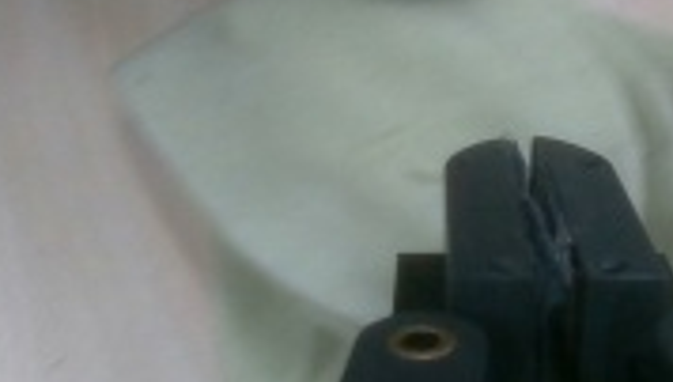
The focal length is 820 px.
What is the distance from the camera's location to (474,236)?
78 millimetres

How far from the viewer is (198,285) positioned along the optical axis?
0.158m

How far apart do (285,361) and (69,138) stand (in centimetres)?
6.9

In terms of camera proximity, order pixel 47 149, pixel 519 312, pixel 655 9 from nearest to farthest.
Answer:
pixel 519 312
pixel 655 9
pixel 47 149

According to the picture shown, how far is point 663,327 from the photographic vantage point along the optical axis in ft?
0.220

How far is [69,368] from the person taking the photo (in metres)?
0.157

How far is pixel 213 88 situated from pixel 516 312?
3.55 inches

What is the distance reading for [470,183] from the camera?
86mm

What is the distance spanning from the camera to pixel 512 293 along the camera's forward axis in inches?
2.84

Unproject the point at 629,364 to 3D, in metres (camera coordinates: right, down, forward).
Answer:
(0.026, 0.015, 0.070)

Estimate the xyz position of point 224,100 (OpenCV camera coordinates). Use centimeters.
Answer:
(-1.9, -1.6, 14.6)

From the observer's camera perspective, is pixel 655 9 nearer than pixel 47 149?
Yes

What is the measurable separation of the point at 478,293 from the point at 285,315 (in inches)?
3.22

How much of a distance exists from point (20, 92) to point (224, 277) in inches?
2.65

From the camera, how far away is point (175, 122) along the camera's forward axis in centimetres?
14.8

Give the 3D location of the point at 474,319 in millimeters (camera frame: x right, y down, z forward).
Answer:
(12, 11, 73)

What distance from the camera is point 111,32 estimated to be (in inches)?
7.41

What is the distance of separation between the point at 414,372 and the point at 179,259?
102 millimetres

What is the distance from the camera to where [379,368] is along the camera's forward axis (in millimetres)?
66

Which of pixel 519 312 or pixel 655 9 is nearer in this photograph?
pixel 519 312

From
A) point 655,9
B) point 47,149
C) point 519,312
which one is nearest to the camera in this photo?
point 519,312
